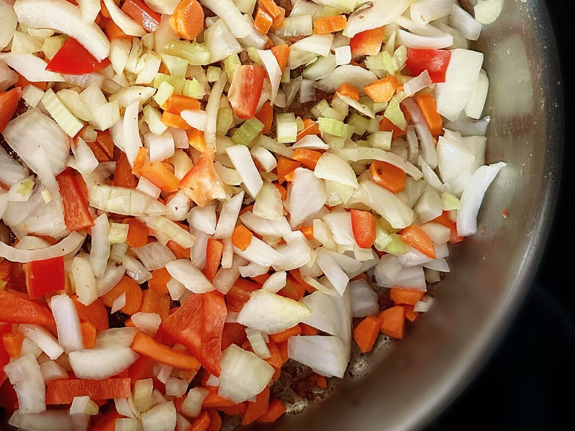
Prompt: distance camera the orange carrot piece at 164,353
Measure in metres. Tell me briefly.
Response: The depth of the orange carrot piece at 164,353 is 0.417m.

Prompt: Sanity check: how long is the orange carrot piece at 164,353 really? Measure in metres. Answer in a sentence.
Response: At its longest, the orange carrot piece at 164,353 measures roughly 0.027m.

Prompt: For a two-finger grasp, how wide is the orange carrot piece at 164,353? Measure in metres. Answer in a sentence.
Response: The real-world width of the orange carrot piece at 164,353 is close to 0.007m.

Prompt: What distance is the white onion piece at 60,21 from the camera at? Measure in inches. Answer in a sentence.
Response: The white onion piece at 60,21 is at a depth of 16.1in.

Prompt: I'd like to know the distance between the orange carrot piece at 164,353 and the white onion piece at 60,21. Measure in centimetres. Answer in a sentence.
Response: The distance from the orange carrot piece at 164,353 to the white onion piece at 60,21 is 13.2cm.

